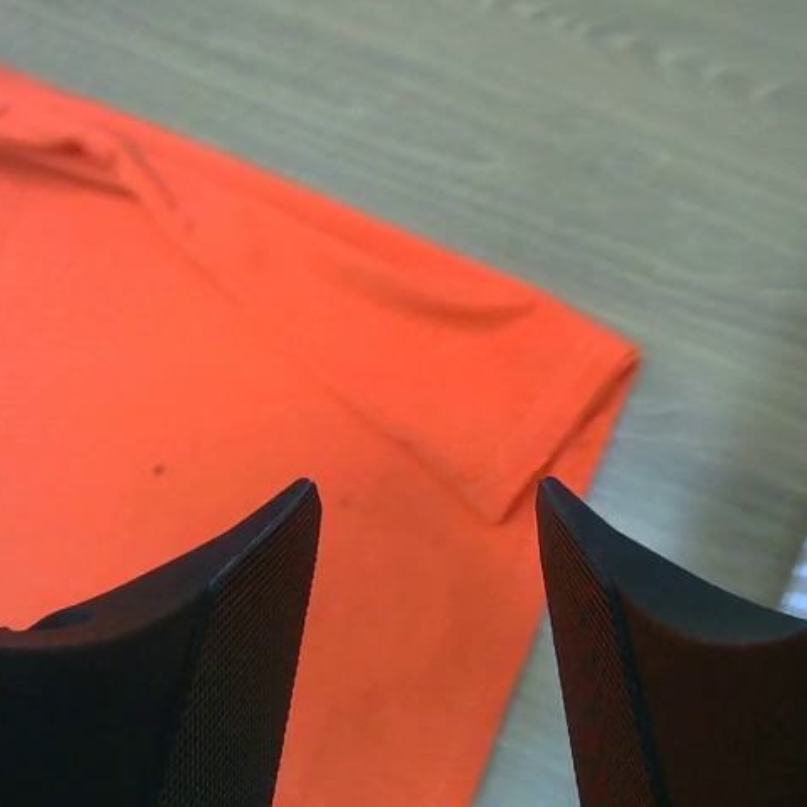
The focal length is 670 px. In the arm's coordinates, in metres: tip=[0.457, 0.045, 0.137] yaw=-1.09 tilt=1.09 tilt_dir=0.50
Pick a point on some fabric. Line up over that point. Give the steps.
Fabric: pixel (160, 335)
Where the gripper would land: (451, 519)
Offset right in the image: about -0.123 m
Offset up in the image: about 0.080 m
Image right, in the arm's axes = (cos(yaw), sin(yaw)) = (cos(-1.09), sin(-1.09)) = (0.462, -0.887)
Image up, in the arm's axes = (-sin(yaw), cos(yaw)) = (0.887, 0.462)
Move = offset right * image right + offset up * image up = -0.123 * (0.462, -0.887) + 0.080 * (0.887, 0.462) = (0.014, 0.146) m
New position = tip + move = (0.457, 0.045) + (0.014, 0.146) = (0.471, 0.191) m
Length of the move = sqrt(0.014^2 + 0.146^2) = 0.147 m
Already lined up (within 0.02 m)? 0.147 >= 0.02, so no
